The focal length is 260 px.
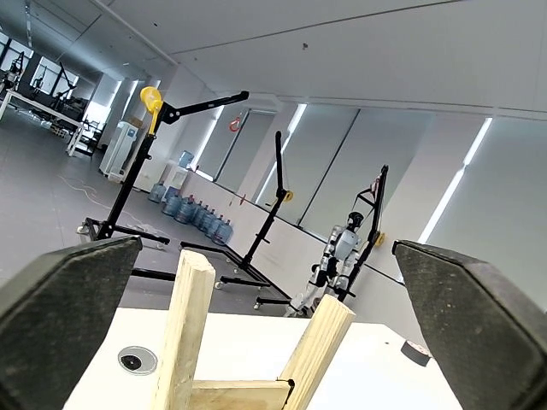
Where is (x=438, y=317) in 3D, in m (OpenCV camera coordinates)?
(0.045, 0.026, 0.072)

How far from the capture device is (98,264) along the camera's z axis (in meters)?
0.073

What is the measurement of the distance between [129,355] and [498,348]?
453 mm

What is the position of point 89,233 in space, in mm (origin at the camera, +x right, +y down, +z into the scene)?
(-1620, 86, 2292)

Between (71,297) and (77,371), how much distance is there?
20 mm

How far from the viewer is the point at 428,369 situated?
3.077ft

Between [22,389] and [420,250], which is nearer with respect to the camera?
[22,389]

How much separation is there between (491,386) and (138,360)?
44.5 centimetres

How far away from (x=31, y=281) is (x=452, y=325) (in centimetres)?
9.7

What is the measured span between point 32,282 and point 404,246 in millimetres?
102

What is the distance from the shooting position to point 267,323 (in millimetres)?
706

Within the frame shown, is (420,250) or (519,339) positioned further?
(420,250)

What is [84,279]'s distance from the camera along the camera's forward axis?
66 millimetres

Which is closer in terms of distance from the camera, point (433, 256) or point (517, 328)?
point (517, 328)

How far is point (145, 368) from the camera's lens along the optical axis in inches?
14.84

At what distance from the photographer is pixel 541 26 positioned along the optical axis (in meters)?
1.398

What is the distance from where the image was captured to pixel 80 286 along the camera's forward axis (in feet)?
0.214

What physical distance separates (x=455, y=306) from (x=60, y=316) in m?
0.094

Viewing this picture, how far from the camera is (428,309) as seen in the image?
0.250 feet

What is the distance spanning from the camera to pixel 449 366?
6.7 centimetres

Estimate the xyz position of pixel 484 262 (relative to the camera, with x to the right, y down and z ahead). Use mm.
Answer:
(53, 10, 65)
